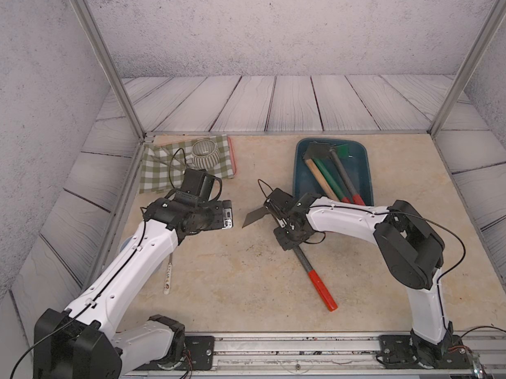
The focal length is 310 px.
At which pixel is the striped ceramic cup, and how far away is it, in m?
(205, 155), 1.062 m
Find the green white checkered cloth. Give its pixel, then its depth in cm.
(164, 163), 112.6 cm
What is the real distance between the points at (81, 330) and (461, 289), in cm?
89.9
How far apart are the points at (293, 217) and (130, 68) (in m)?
0.772
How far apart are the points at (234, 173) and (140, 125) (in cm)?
45.6
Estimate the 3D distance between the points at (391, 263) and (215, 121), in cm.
88.6
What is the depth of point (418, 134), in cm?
125.4
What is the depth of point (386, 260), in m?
0.528
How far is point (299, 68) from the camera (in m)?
1.061
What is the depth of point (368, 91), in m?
1.132
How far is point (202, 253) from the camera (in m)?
0.920
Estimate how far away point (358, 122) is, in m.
1.250
